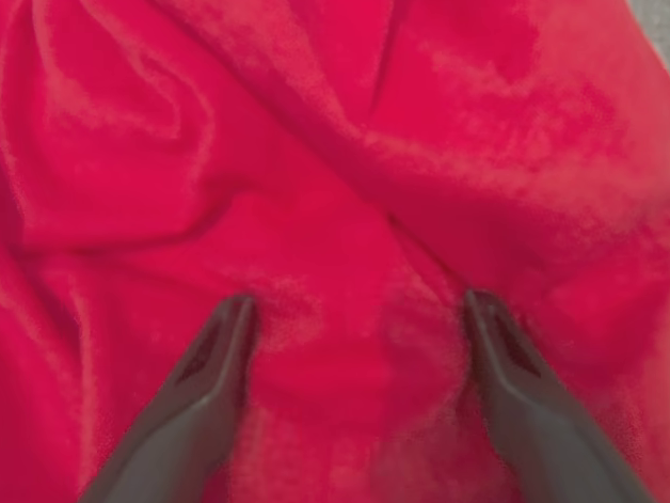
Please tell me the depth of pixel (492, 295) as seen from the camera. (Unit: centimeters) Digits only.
9.6

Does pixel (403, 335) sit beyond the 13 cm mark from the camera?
no

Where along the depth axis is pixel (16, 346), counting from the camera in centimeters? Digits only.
11.2

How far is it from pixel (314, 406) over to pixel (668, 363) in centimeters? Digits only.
6.4

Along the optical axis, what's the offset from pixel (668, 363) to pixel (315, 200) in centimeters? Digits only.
2.1

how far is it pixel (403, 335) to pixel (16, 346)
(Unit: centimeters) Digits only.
8.0

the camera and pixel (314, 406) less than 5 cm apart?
no

